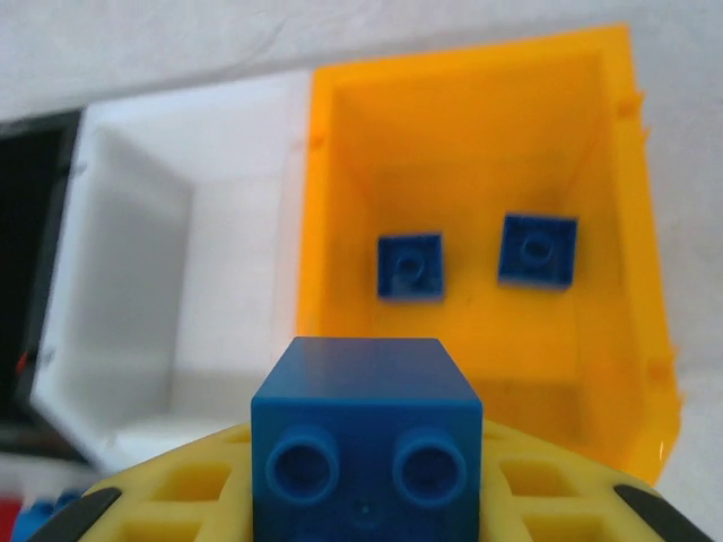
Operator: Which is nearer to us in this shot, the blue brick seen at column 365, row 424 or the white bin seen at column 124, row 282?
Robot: The blue brick.
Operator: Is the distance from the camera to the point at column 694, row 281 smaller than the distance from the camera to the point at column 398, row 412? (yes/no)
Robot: No.
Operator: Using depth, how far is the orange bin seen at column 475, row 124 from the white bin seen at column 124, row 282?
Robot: 188 millimeters.
